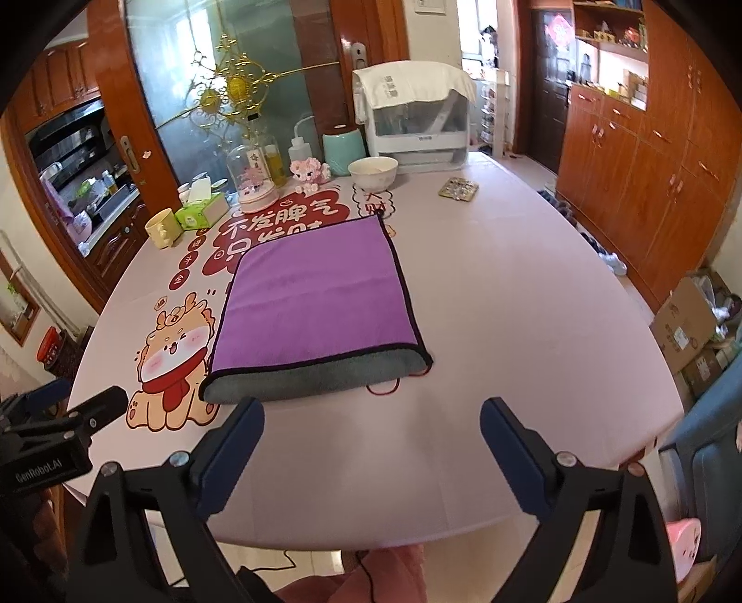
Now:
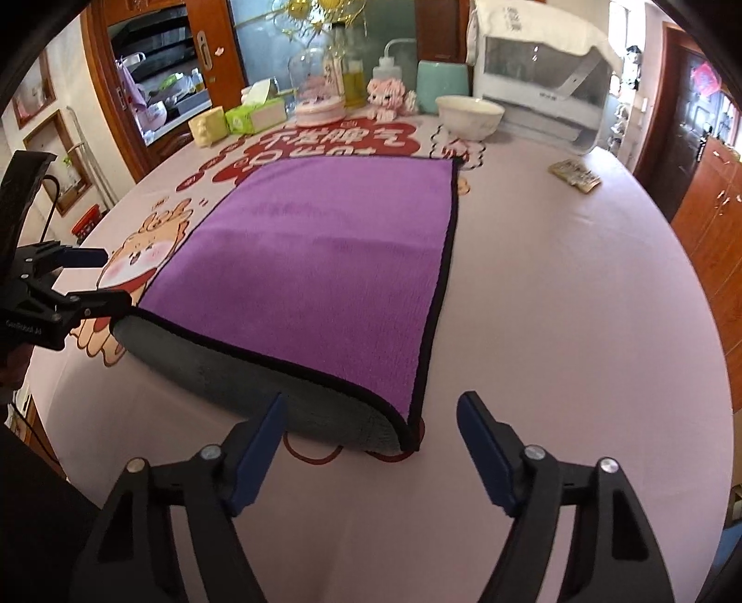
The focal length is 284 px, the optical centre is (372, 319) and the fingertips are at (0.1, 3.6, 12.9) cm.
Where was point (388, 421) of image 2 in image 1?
[416, 352]
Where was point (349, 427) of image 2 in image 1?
[399, 364]
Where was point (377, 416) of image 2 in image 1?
[410, 352]
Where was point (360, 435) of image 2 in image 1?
[406, 366]
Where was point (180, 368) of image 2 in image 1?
[286, 387]
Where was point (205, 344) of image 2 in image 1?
[298, 365]
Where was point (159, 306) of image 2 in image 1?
[238, 363]
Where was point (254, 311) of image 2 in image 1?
[314, 338]
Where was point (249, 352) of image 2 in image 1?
[328, 357]
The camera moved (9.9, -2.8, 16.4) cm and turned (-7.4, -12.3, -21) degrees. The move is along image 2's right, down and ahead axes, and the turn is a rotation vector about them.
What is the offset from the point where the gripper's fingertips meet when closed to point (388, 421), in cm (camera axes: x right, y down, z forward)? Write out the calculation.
In image 1: (416, 352)
Lens distortion: small
Without the rotation = (416, 352) rotated by (7.4, 12.3, 21) degrees = (470, 342)
Parallax in x = 470 - 388 = 82 px
Pixels from centre = 470 - 372 = 98 px
Depth = (focal length * move right - pixels from centre * move ahead) / parallax = (284 * 9.9 - 98 * 16.4) / 82 = (2811.6 - 1607.2) / 82 = 1204.4 / 82 = 14.7 cm
Right of the camera ~ 0.9 cm
Down from the camera ~ 5.5 cm
From the fingertips = (right, down, depth) - fingertips = (0.9, 5.5, 14.7) - (0.1, 3.6, 12.9) = (0.8, 1.9, 1.8) cm
Between the fingers? no
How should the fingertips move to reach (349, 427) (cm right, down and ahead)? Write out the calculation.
In image 1: (399, 364)
Lens distortion: small
Without the rotation = (399, 364) rotated by (7.4, 12.3, 21) degrees = (449, 347)
Parallax in x = 449 - 349 = 100 px
Pixels from centre = 449 - 372 = 77 px
Depth = (focal length * move right - pixels from centre * move ahead) / parallax = (284 * 9.9 - 77 * 16.4) / 100 = (2811.6 - 1262.8) / 100 = 1548.8 / 100 = 15.5 cm
Right of the camera ~ -1.3 cm
Down from the camera ~ 6.2 cm
From the fingertips = (right, down, depth) - fingertips = (-1.3, 6.2, 15.5) - (0.1, 3.6, 12.9) = (-1.4, 2.6, 2.6) cm
Between the fingers? no
